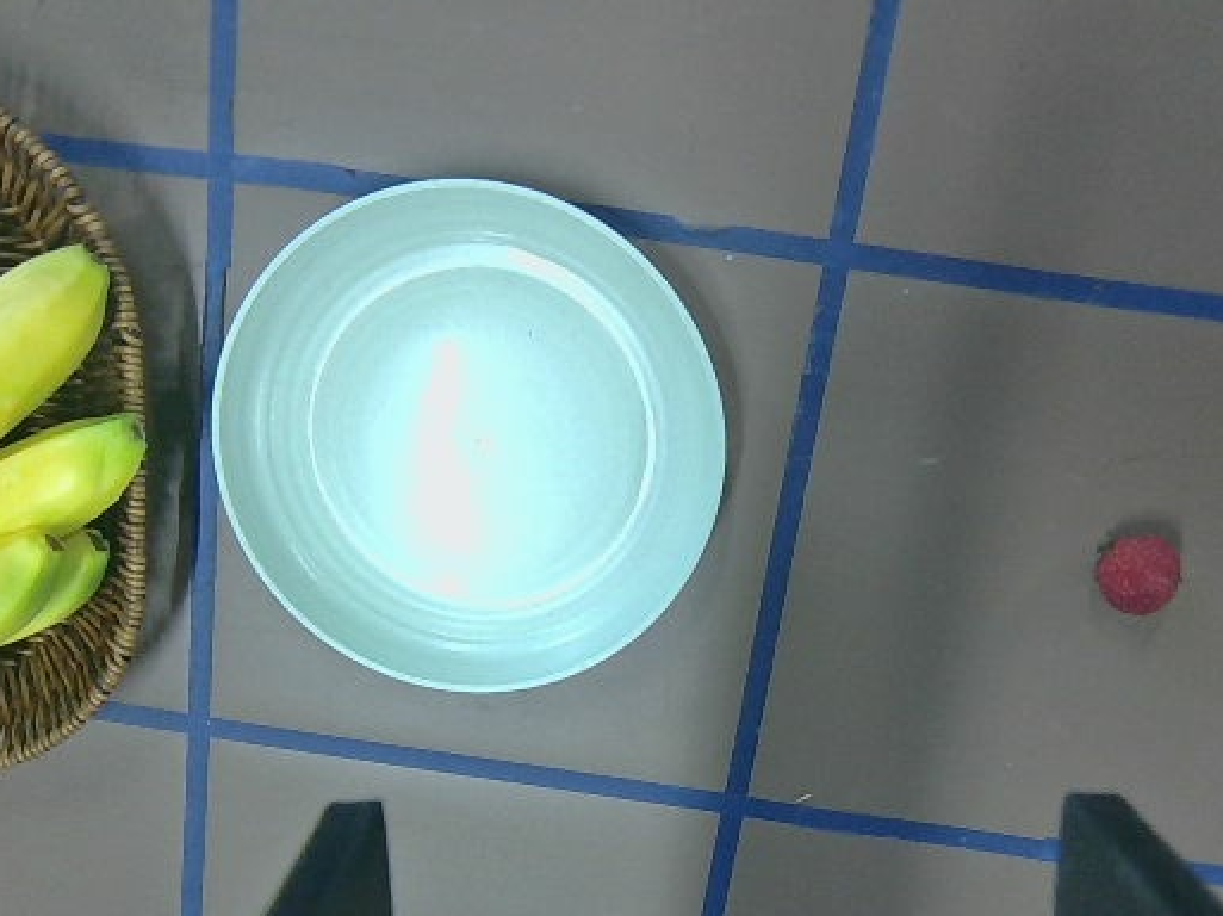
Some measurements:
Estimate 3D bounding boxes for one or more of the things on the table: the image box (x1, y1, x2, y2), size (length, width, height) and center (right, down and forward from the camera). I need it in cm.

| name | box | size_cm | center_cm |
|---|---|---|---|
| red raspberry | [1094, 534, 1182, 615] | [3.0, 2.7, 2.7] | [20.5, 4.3, 43.2] |
| light green plate | [212, 179, 725, 692] | [19.2, 19.0, 2.4] | [-5.5, -0.5, 44.3] |

